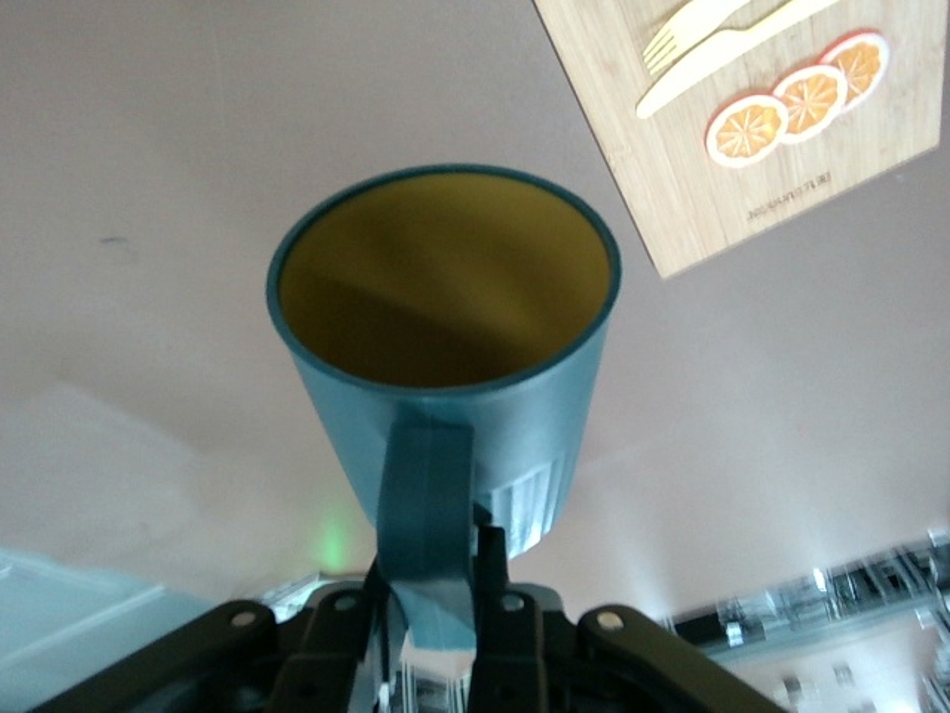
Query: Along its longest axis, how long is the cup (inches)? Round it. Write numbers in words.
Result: Four inches
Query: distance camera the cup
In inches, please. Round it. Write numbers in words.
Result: Seven inches
